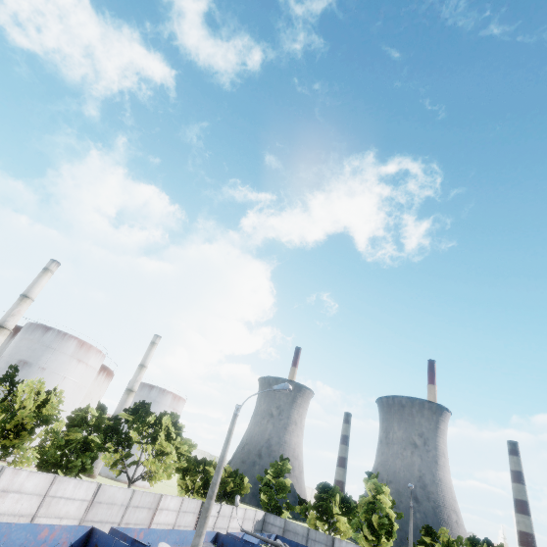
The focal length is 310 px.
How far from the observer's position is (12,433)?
16.5 m

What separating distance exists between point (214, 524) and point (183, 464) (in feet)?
21.6

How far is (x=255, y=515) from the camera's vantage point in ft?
116

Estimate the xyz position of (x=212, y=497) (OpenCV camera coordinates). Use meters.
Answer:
(-2.54, 9.24, 12.49)

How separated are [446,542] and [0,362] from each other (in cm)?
6099

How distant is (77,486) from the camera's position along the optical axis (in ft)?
56.3

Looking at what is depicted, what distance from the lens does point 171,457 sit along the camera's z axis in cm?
2599

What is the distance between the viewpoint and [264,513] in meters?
37.3

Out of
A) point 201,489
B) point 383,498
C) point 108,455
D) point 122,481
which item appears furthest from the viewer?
point 122,481

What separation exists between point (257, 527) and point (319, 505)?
26.7 feet

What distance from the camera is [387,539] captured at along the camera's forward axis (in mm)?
34007

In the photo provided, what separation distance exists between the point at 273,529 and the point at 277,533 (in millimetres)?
596

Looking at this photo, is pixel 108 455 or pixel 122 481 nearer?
pixel 108 455

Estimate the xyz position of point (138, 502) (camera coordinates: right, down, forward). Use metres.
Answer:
(-9.28, 15.77, 20.69)

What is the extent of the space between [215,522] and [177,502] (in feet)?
22.1

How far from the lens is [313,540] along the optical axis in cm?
3436

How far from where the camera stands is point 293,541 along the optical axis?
3276cm

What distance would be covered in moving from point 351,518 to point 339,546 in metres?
7.06

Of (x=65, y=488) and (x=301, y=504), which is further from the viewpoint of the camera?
(x=301, y=504)

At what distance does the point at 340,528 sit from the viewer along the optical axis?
128 ft

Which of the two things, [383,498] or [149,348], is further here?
[149,348]

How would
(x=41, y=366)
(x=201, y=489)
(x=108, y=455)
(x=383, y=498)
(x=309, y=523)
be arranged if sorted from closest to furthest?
(x=108, y=455) → (x=201, y=489) → (x=383, y=498) → (x=309, y=523) → (x=41, y=366)

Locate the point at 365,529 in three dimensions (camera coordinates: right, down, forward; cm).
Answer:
(986, 2804, 3362)
